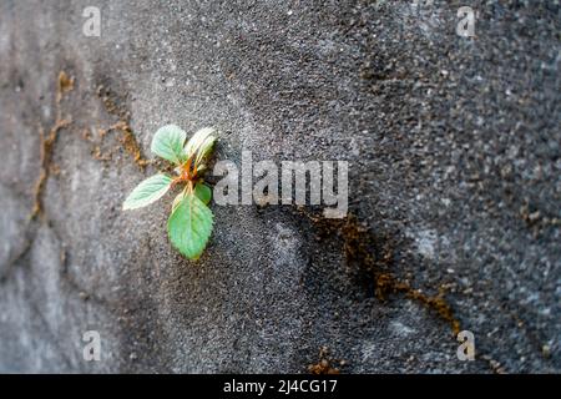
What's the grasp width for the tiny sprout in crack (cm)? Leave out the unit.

4.0

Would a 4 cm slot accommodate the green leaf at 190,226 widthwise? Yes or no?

yes

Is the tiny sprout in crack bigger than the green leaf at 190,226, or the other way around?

tiny sprout in crack

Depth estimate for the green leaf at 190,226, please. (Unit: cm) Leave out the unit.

39.7

